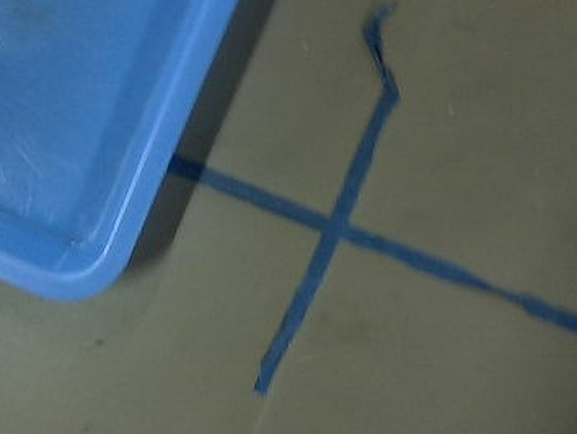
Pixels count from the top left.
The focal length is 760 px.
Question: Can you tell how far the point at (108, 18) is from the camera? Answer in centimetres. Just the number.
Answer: 38.6

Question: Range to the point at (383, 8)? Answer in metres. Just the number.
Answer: 0.383

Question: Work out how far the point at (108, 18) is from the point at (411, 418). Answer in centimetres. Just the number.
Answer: 26.7

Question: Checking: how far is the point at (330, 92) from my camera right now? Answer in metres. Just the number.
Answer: 0.390

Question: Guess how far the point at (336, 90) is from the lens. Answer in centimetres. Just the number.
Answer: 39.0

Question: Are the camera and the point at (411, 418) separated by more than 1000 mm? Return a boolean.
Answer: False

